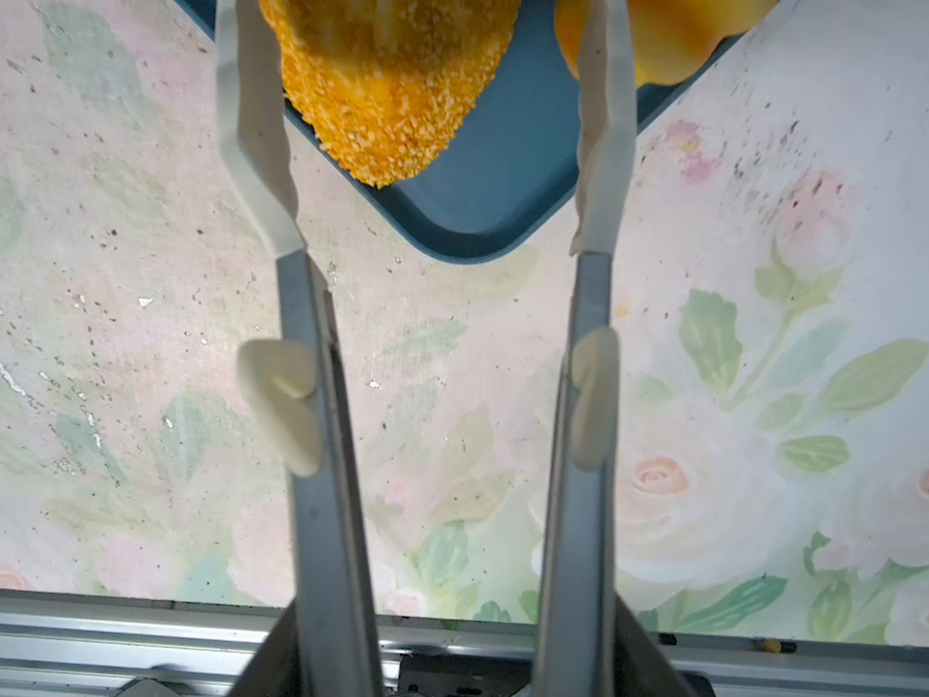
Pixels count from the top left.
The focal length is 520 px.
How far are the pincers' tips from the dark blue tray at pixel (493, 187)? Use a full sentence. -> The Euclidean distance from the gripper fingertips to the dark blue tray at pixel (493, 187) is 16.5 centimeters.
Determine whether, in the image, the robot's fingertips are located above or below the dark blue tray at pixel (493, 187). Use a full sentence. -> In the image, the robot's fingertips are below the dark blue tray at pixel (493, 187).
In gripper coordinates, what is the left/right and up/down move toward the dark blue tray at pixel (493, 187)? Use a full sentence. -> The alignment correction needed for the dark blue tray at pixel (493, 187) in the end effector's frame is 2.3 centimeters to the right and 3.4 centimeters up.
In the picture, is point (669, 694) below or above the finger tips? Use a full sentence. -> In the picture, point (669, 694) is below the finger tips.
